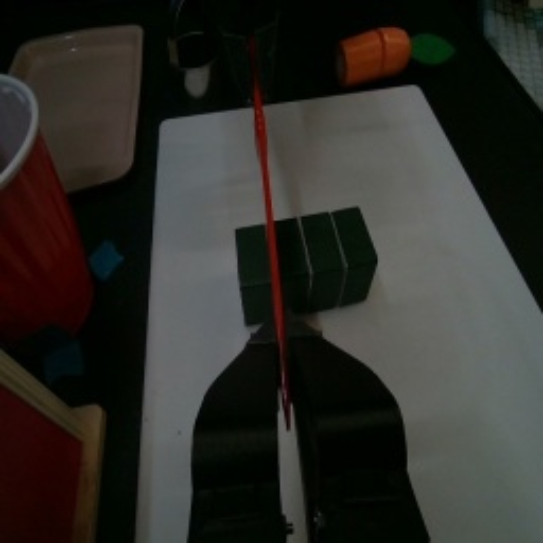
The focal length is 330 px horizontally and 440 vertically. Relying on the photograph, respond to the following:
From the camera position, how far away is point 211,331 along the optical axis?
0.800ft

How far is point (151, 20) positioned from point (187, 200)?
0.29 metres

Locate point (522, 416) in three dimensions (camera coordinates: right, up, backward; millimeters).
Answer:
(166, -69, -213)

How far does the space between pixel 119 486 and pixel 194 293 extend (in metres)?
0.11

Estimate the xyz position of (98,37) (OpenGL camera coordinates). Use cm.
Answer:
(-23.5, 24.4, -43.9)

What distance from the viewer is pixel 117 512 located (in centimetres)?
19.3

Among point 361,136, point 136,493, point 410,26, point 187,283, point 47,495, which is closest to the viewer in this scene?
point 47,495

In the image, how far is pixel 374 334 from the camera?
0.24 m

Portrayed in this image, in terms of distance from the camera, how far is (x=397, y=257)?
0.887 feet

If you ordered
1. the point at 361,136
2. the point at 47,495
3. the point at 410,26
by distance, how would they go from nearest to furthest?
the point at 47,495 → the point at 361,136 → the point at 410,26

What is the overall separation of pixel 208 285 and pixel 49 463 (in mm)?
133

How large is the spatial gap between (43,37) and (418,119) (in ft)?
1.65

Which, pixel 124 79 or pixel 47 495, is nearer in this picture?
pixel 47 495

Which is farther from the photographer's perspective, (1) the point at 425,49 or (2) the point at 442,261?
(1) the point at 425,49

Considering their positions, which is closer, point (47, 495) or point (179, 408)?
point (47, 495)

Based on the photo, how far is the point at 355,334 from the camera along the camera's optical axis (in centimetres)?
24.0

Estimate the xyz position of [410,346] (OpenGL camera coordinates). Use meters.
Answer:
(0.100, -0.038, -0.236)

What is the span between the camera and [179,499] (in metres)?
0.20

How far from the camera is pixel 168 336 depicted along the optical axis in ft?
0.80

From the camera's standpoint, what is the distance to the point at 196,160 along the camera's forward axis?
1.071 ft

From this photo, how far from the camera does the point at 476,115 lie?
354mm

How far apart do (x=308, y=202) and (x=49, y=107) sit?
1.057ft

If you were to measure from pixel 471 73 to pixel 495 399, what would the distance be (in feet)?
1.02
